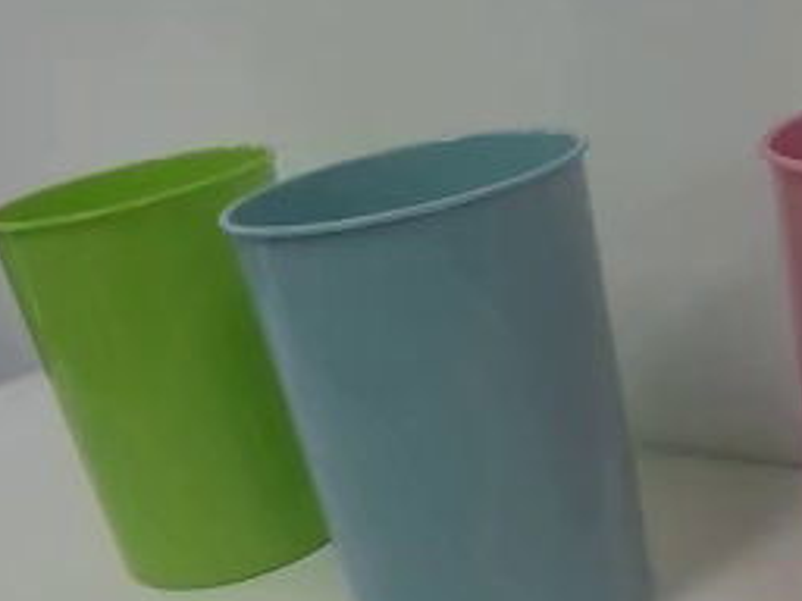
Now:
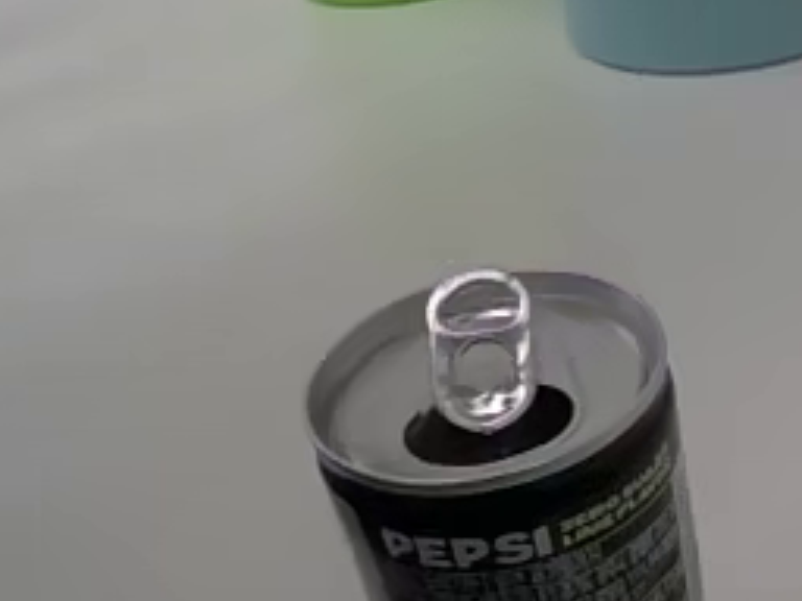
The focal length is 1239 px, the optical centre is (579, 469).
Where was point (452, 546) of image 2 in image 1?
out of view
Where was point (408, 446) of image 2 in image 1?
out of view
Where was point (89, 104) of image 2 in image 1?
out of view
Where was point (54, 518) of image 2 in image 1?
out of view
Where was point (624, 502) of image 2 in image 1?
out of view
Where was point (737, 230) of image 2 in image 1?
out of view
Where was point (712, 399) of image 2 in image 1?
out of view
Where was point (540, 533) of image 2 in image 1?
out of view
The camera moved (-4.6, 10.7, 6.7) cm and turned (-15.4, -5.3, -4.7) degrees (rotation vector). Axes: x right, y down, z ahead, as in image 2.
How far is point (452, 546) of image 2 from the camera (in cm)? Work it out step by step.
In image 1: out of view, so can't triangulate
Depth by eye ≈ 16.2 cm
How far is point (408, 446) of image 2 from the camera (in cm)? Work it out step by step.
In image 1: out of view, so can't triangulate
Depth by eye ≈ 16.6 cm
